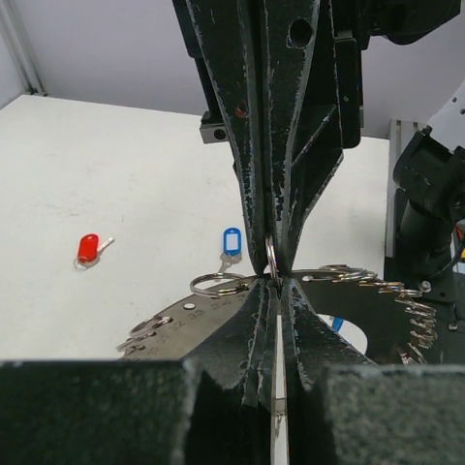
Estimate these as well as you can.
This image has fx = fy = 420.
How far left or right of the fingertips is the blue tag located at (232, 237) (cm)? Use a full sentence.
The lateral move that lines the hand up with the blue tag located at (232, 237) is 6.5 centimetres left.
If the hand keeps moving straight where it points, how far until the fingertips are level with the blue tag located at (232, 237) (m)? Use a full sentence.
The forward distance from the fingertips along the approach axis to the blue tag located at (232, 237) is 0.253 metres.
